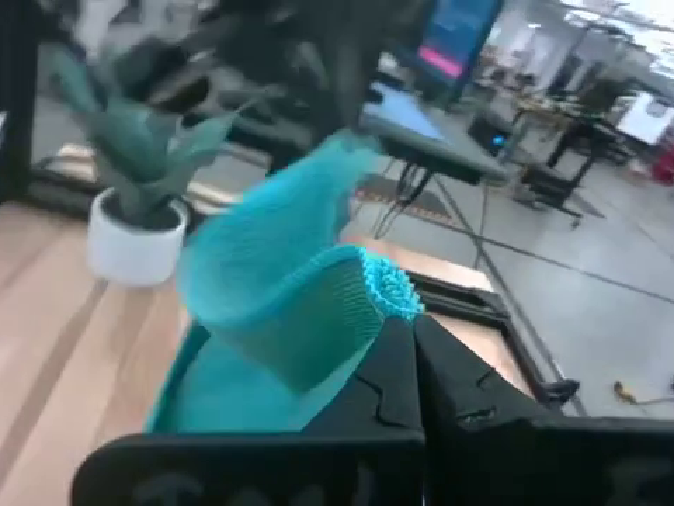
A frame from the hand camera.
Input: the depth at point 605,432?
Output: Maybe 3.4 cm.
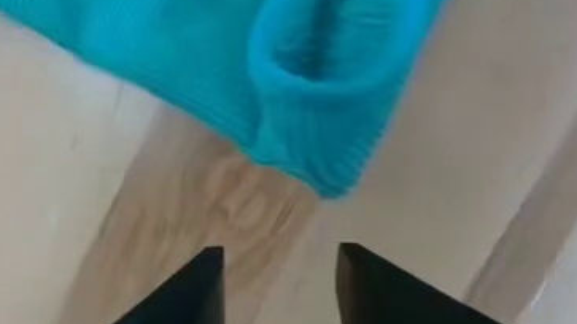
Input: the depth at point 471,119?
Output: Maybe 13.8 cm.
